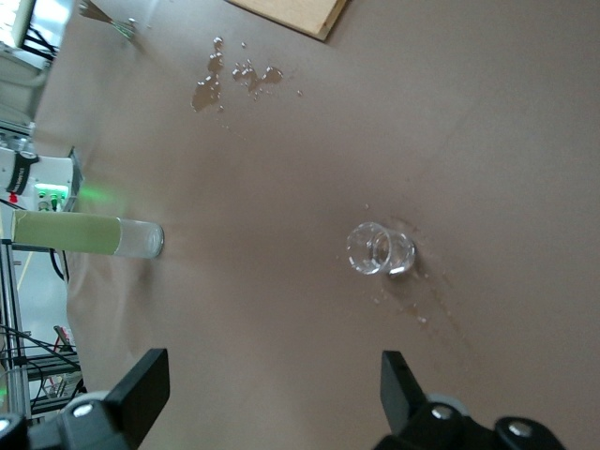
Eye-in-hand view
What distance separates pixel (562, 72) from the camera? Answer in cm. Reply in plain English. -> Its depth is about 30.8 cm.
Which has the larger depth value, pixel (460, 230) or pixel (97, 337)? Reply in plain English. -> It's pixel (97, 337).
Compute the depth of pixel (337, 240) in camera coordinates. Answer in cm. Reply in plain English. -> Somewhere near 43.8 cm.
